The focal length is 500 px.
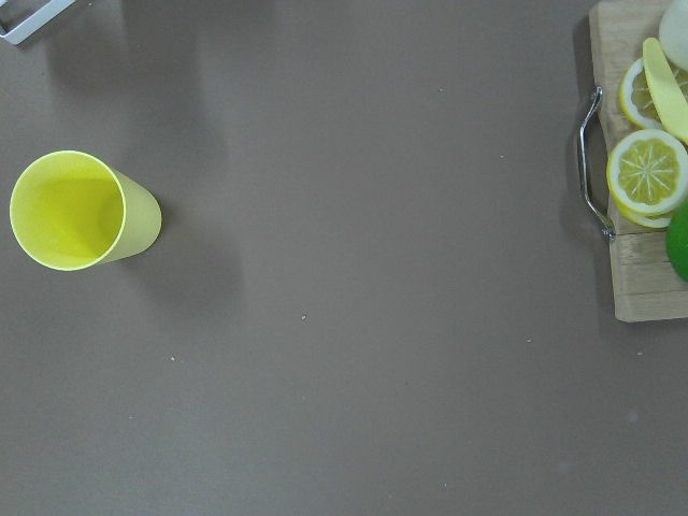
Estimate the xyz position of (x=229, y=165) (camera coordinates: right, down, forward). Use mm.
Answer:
(-91, -76, 394)

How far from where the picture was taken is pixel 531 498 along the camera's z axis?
385 mm

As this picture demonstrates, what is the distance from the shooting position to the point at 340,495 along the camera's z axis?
39.1cm

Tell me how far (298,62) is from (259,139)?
0.067 metres

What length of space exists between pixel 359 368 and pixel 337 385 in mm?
22

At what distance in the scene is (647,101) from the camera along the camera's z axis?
36.0 centimetres

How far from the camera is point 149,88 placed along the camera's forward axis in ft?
1.301

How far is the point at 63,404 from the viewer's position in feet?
1.312

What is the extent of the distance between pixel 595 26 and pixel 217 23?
0.288m

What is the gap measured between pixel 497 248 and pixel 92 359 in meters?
0.330

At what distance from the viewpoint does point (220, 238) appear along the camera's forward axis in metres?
0.394

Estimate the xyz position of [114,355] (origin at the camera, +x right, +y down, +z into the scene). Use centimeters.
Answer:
(-18.3, 7.5, 39.8)

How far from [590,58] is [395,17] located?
6.03 inches

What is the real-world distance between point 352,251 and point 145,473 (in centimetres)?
24.2

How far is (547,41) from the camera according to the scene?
0.383 metres

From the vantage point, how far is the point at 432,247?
387mm

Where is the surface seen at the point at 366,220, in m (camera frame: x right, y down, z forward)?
(0.017, -0.031, 0.389)

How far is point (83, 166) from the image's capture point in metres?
0.336
